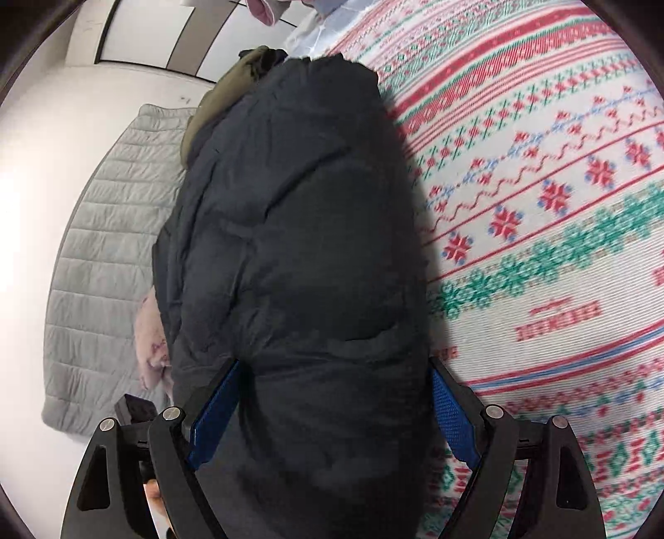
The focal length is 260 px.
Guess how far the spot at [148, 174] is from the lens. 75.4 cm
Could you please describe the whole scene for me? A puffy black item that looks like a padded jacket lies in the middle, beside a white fabric with red, green and blue woven patterns. To the left is a grey quilted item on a white surface, with olive and pink fabric peeking out nearby. Two black gripper fingers with blue pads reach in from the bottom.
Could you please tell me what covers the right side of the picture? It is a white fabric with red, green and blue woven patterns.
